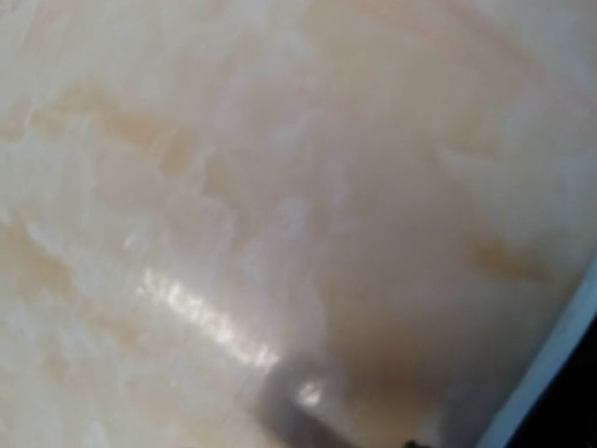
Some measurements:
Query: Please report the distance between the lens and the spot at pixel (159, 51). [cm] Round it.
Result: 12 cm
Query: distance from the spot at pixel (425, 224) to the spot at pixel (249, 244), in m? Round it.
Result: 0.04 m
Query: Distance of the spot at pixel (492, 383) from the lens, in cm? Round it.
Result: 9 cm
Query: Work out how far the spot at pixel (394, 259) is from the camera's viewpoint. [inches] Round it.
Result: 4 in
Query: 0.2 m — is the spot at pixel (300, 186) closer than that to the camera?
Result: yes
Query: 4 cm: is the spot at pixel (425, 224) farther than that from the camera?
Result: yes
